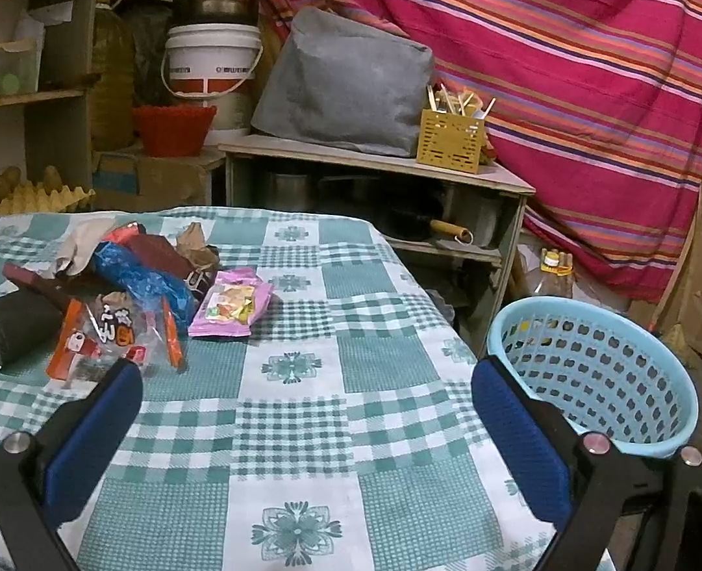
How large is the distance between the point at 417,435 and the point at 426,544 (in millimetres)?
89

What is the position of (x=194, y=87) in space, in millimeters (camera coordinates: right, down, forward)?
(-442, -565, 982)

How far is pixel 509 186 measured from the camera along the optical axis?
863 millimetres

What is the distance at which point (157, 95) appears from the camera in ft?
3.430

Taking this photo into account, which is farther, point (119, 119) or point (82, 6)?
point (119, 119)

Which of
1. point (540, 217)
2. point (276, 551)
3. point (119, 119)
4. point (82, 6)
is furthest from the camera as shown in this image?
point (540, 217)

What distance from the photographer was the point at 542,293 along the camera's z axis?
1.163 m

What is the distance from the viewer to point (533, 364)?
0.466 metres

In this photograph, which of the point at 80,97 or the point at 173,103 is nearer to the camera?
the point at 80,97

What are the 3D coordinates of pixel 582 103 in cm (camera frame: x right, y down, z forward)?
(78.8, -56.6, 106.4)

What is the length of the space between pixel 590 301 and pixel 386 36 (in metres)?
1.325

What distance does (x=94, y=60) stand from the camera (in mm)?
768

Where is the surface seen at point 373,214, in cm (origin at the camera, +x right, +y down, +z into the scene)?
(6.3, -19.6, 110.1)

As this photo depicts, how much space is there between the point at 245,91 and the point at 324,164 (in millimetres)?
343

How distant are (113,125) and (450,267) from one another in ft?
3.584

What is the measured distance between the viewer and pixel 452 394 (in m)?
0.306

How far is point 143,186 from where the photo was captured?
846 millimetres

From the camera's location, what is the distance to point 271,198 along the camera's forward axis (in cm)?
105.5

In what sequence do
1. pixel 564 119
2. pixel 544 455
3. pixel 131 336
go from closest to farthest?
pixel 544 455
pixel 131 336
pixel 564 119

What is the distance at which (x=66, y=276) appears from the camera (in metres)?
0.304

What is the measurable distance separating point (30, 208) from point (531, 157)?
142.4 centimetres

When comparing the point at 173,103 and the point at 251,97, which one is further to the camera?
the point at 251,97

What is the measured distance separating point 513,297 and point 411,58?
0.800 meters
